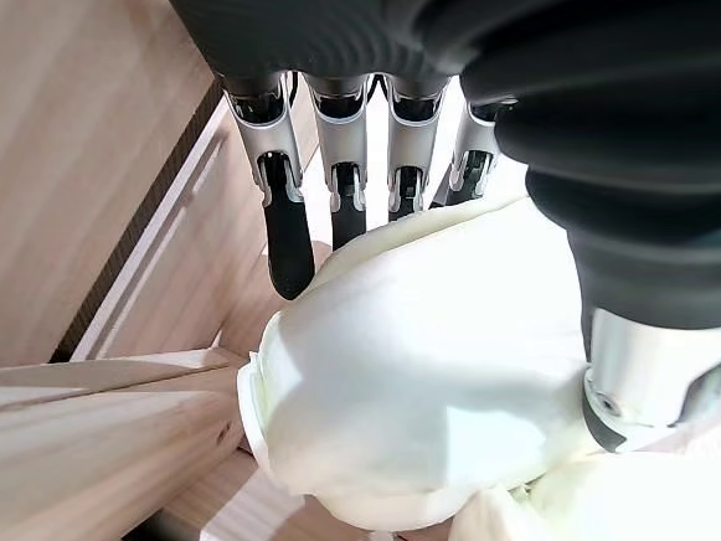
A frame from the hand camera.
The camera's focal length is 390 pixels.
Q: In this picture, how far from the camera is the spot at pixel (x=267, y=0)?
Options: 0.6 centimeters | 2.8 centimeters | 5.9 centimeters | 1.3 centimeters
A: 5.9 centimeters
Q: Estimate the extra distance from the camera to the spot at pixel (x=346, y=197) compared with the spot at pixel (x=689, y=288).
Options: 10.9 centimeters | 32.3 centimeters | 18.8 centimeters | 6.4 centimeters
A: 10.9 centimeters
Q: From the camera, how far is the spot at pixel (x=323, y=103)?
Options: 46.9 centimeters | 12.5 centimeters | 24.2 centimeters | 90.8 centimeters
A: 12.5 centimeters
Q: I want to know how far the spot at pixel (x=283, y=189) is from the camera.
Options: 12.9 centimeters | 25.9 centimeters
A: 12.9 centimeters
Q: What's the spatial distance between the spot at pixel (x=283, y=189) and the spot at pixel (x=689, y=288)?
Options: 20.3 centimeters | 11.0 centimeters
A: 11.0 centimeters
